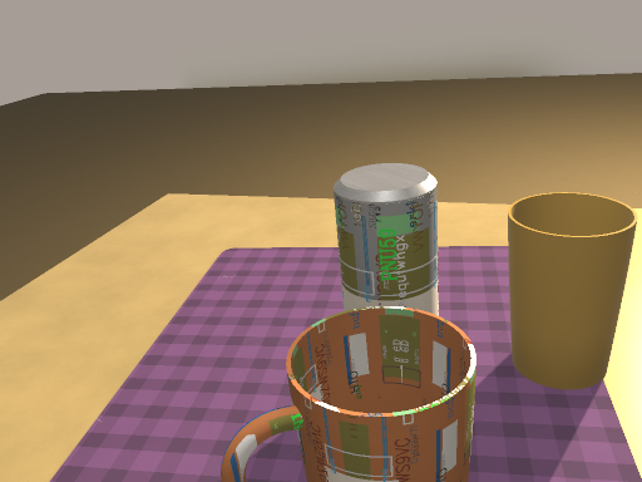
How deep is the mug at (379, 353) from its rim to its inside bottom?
0.079 meters
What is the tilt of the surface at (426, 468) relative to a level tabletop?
88 deg
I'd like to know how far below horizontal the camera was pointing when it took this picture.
24 deg
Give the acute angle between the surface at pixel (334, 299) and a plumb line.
90 deg
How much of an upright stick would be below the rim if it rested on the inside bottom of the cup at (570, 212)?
0.097 meters
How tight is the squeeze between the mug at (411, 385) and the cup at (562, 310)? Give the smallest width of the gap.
0.078 meters
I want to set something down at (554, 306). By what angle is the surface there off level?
87 deg
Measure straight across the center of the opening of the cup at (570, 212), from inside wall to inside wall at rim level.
0.063 meters
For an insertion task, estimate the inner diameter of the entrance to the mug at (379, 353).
0.076 meters
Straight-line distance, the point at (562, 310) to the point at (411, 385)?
0.094 meters
